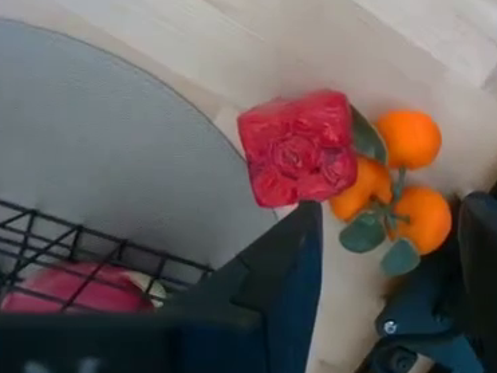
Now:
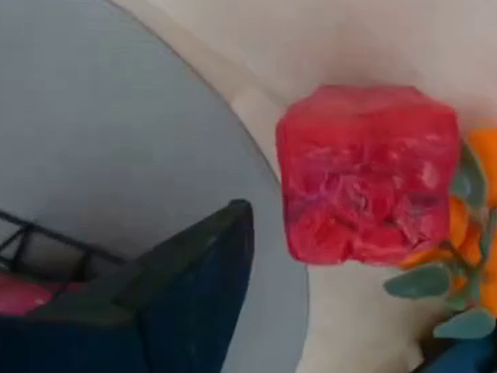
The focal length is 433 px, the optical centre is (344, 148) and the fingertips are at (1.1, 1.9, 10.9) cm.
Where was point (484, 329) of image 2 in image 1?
[412, 262]
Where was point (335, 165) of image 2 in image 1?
[274, 136]
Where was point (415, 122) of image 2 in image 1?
[320, 103]
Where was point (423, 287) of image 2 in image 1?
[369, 239]
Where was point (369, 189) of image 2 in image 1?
[297, 149]
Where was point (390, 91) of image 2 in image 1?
[316, 94]
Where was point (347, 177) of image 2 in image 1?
[283, 143]
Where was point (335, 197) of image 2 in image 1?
[279, 158]
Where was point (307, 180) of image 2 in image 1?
[259, 149]
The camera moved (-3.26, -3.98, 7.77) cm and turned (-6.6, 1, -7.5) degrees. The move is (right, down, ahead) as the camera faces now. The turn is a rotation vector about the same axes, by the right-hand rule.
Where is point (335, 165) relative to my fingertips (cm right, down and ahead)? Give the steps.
Match in image 1: (274, 136)
Lens distortion: small
Without the rotation = (274, 136) rotated by (6.6, -1, 7.5) degrees = (271, 76)
Parallax in y = 76 - 165 = -89 px
Pixels from centre = 76 - 148 = -72 px
Depth = (focal length × move down - pixels from centre × move ahead) / parallax = (433 × (-3.98) - (-72) × 7.77) / (-89) = (-1723.34 - (-559.44)) / (-89) = -1163.9 / (-89) = 13.1 cm
Right of the camera = (x - centre x) × depth / focal length = (335 - 344) × 13.1 / 433 = -0.3 cm
Down from the camera = (y - centre y) × depth / focal length = (165 - 148) × 13.1 / 433 = 0.5 cm
Offset = (right, down, depth) - fingertips = (-0.3, 0.5, 13.1) - (1.1, 1.9, 10.9) = (-1.4, -1.4, 2.2) cm
Would the fingertips close on that exact spot? no
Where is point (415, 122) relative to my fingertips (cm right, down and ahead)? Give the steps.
Match in image 1: (320, 103)
Lens distortion: small
Without the rotation = (320, 103) rotated by (6.6, -1, 7.5) degrees = (321, 48)
Parallax in x = 321 - 415 = -94 px
Pixels from centre = 321 - 344 = -23 px
Depth = (focal length × move right - pixels from centre × move ahead) / parallax = (433 × (-3.26) - (-23) × 7.77) / (-94) = (-1411.58 - (-178.71)) / (-94) = -1232.87 / (-94) = 13.1 cm
Right of the camera = (x - centre x) × depth / focal length = (415 - 344) × 13.1 / 433 = 2.1 cm
Down from the camera = (y - centre y) × depth / focal length = (122 - 148) × 13.1 / 433 = -0.8 cm
Offset = (right, down, depth) - fingertips = (2.1, -0.8, 13.1) - (1.1, 1.9, 10.9) = (1.0, -2.7, 2.2) cm
Would the fingertips close on that exact spot? no
